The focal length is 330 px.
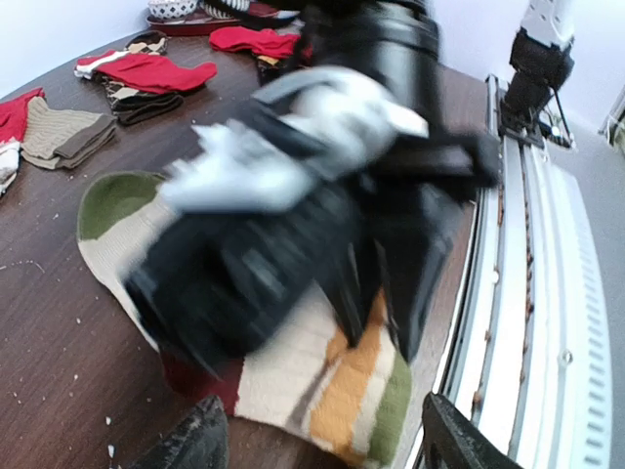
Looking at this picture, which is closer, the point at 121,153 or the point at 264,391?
the point at 264,391

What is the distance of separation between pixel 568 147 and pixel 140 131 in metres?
0.573

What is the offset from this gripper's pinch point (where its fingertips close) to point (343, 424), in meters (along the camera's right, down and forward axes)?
(0.008, 0.018, 0.022)

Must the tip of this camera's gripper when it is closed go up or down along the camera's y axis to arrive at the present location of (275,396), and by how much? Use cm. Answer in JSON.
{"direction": "down", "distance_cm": 2.0}

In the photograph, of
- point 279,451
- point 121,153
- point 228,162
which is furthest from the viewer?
point 121,153

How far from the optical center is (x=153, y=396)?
0.136 metres

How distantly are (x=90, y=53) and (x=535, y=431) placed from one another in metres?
0.804

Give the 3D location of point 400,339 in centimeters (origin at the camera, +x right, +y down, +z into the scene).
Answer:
(3.5, 4.1, 13.6)

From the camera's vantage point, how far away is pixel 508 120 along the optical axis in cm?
38.1

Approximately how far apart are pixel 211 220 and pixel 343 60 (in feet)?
0.283

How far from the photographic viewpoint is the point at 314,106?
65 millimetres

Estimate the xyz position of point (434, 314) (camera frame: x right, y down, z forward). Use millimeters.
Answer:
(68, 42, 188)

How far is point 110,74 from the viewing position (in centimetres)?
33.0

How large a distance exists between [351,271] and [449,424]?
0.083m

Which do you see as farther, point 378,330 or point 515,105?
point 515,105

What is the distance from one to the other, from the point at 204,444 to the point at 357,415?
0.212 feet

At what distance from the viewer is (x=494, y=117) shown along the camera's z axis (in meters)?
0.401

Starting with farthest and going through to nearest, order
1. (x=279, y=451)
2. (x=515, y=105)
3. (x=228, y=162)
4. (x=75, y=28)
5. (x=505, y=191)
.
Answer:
(x=75, y=28)
(x=515, y=105)
(x=505, y=191)
(x=279, y=451)
(x=228, y=162)

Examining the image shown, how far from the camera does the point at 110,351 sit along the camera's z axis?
14.6 centimetres

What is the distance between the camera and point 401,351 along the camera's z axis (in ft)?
0.457

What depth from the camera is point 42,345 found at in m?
0.137

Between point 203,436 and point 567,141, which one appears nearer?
point 203,436

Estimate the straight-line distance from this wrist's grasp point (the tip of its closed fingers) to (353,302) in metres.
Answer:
0.059

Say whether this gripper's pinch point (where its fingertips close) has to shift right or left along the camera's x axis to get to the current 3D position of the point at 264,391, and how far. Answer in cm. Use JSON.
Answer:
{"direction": "left", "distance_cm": 2.8}

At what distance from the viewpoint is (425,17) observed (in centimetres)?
11.0

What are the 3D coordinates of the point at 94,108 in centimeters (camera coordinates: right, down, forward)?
(-27.0, -16.0, 30.4)

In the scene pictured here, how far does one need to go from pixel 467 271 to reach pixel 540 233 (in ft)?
0.344
